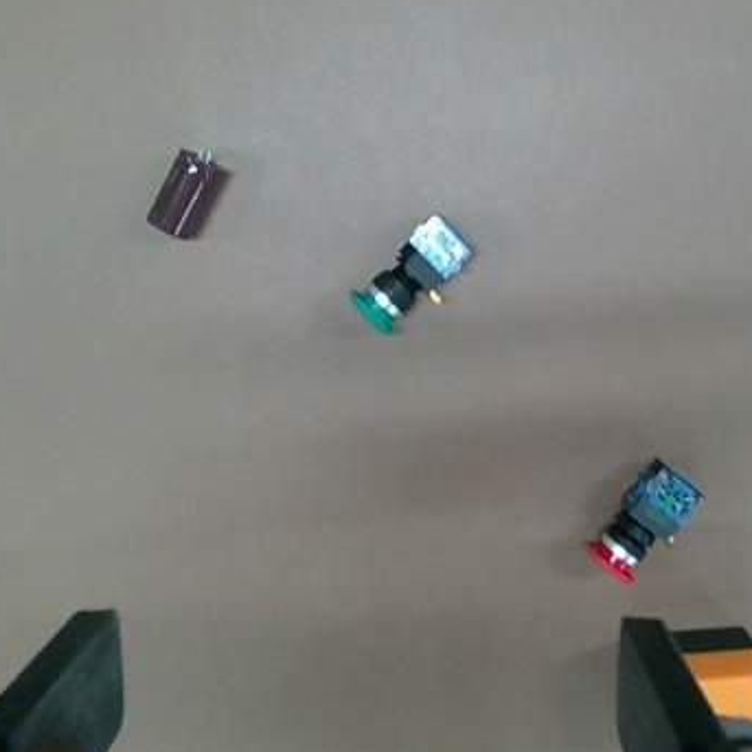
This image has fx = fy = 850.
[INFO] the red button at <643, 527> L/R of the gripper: Right.
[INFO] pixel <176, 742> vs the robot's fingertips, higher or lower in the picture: Lower.
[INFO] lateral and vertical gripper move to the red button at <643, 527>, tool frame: Right: 0.15 metres / down: 0.12 metres.
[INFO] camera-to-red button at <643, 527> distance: 0.55 metres.
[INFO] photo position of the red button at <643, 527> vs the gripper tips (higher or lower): Higher.
